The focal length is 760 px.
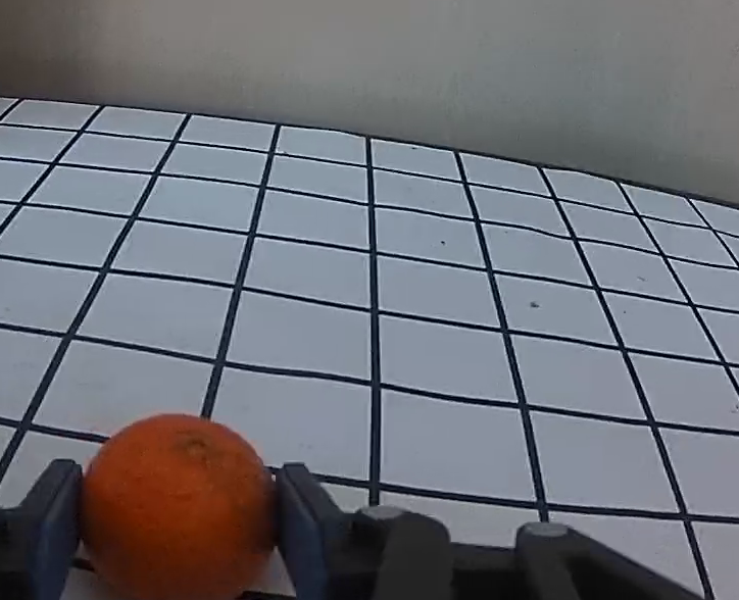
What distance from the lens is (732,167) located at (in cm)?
45.0

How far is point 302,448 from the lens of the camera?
0.679 ft

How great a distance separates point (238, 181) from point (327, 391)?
14.1 cm

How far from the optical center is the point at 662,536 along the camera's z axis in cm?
20.2

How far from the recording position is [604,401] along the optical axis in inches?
9.83

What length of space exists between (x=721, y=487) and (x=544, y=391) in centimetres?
6.9

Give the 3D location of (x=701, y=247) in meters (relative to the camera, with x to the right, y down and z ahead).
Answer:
(0.175, -0.026, 0.371)

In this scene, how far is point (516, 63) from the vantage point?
1.375ft

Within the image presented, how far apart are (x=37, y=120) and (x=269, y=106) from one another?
0.439 ft

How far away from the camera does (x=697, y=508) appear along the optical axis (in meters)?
0.214

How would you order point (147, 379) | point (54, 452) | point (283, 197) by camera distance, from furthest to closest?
1. point (283, 197)
2. point (147, 379)
3. point (54, 452)

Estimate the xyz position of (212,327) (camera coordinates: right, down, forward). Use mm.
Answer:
(-51, 9, 244)

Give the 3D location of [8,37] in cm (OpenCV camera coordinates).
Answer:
(-20.9, -16.0, 40.0)

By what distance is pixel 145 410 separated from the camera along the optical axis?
0.206 m

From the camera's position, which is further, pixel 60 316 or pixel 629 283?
pixel 629 283

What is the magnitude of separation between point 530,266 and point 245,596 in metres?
0.198

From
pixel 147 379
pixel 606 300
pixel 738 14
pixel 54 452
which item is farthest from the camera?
pixel 738 14

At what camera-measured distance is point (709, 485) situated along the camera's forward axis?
224 millimetres

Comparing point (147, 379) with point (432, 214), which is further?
point (432, 214)

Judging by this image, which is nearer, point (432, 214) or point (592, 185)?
point (432, 214)

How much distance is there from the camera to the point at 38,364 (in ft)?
0.695

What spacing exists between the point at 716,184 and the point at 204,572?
434 mm

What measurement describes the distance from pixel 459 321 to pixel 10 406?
15.5cm
